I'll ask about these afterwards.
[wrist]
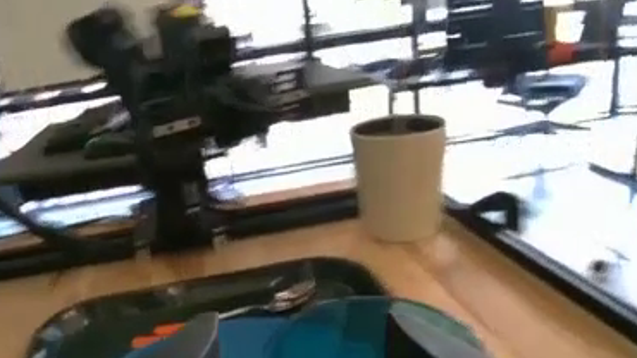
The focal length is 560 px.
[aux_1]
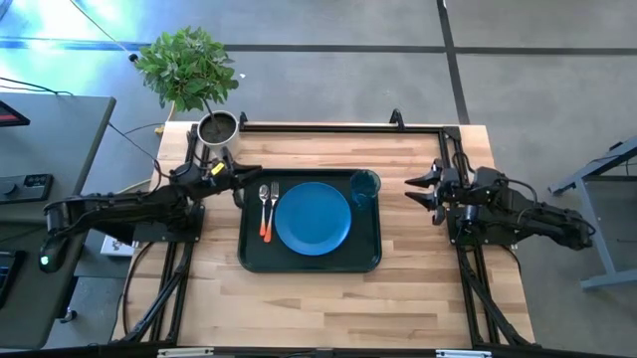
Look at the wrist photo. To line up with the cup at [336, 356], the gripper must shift right.
